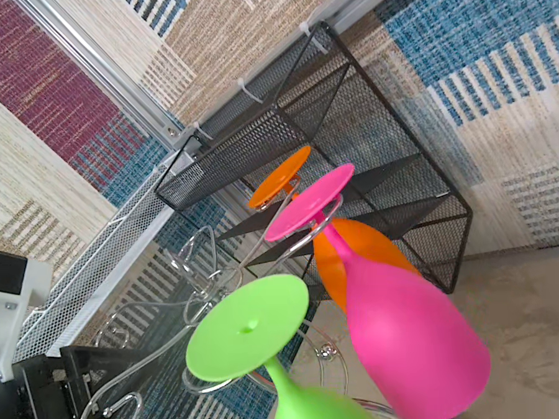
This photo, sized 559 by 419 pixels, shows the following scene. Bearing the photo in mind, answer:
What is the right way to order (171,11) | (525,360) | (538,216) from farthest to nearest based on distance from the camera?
(171,11) → (538,216) → (525,360)

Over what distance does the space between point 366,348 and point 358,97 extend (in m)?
0.36

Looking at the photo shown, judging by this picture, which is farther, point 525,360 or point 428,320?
point 525,360

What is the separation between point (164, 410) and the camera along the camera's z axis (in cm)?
67.0

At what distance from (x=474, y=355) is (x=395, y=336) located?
0.06 m

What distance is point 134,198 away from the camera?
702mm

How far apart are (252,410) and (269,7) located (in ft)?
2.06

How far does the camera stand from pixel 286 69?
0.52m

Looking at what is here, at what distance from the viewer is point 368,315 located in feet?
0.88

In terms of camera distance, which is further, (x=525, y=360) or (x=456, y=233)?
(x=456, y=233)

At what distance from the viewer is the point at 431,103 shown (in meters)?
0.51

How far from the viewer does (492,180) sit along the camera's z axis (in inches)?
21.28

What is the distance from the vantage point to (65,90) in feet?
2.31

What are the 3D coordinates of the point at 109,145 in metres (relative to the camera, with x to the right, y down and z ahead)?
(-0.287, -0.097, 0.726)

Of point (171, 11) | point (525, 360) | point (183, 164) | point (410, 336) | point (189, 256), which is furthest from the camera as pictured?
point (189, 256)

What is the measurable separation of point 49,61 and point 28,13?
2.83 inches

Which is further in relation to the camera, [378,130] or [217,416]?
[217,416]

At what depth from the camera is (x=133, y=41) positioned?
67.1 cm

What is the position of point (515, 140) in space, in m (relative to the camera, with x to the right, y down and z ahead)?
(0.273, -0.072, 0.493)

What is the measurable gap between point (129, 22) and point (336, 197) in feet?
1.69

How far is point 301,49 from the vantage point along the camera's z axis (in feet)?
1.57

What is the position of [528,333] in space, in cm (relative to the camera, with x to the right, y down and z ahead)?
(28.7, 13.6, 47.0)

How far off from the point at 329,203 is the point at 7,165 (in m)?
0.56
